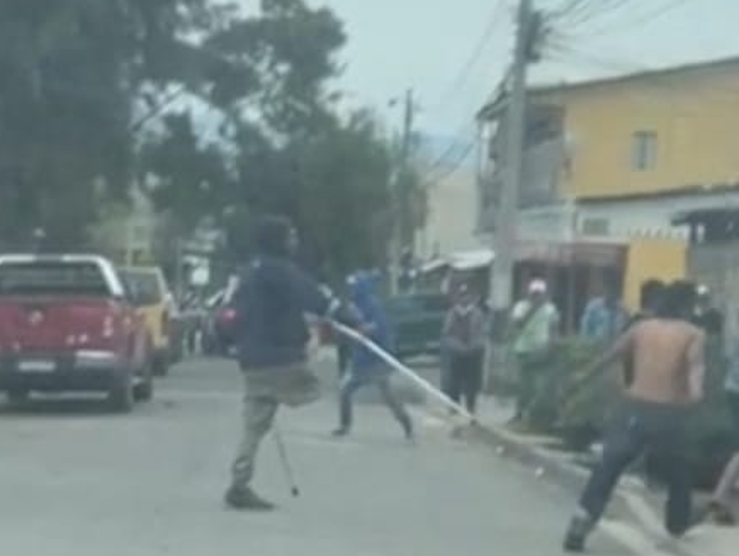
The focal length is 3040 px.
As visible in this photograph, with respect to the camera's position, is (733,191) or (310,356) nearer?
(310,356)

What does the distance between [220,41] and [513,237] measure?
13.6m

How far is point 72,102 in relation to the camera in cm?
5286

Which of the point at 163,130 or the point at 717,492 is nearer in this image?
the point at 717,492

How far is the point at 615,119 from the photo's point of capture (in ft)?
237

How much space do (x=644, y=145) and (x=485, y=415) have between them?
38004 mm

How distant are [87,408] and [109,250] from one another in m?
39.9

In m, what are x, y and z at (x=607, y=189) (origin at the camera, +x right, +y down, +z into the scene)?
(5.58, -2.07, 71.28)

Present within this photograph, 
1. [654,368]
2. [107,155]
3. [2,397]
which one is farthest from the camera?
[107,155]

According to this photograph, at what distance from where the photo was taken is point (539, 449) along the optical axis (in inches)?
1090

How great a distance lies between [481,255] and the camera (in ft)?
254

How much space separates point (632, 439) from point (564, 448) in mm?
9889

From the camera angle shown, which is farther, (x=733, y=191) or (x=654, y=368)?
(x=733, y=191)

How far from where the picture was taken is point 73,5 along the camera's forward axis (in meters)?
52.1

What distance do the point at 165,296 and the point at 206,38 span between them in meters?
11.5

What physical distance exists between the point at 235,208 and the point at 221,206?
26cm

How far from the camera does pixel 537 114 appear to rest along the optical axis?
73.9 metres

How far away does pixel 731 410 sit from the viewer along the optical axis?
19.7 meters

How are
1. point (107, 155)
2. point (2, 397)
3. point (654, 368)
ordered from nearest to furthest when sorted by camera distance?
point (654, 368) < point (2, 397) < point (107, 155)

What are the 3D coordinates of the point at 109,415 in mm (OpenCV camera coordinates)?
(-2896, 1533, 33861)

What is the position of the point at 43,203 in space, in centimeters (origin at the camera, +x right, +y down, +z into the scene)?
(-584, -134, 5448)

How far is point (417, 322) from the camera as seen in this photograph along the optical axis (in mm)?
54708

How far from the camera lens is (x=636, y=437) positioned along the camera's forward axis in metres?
17.5
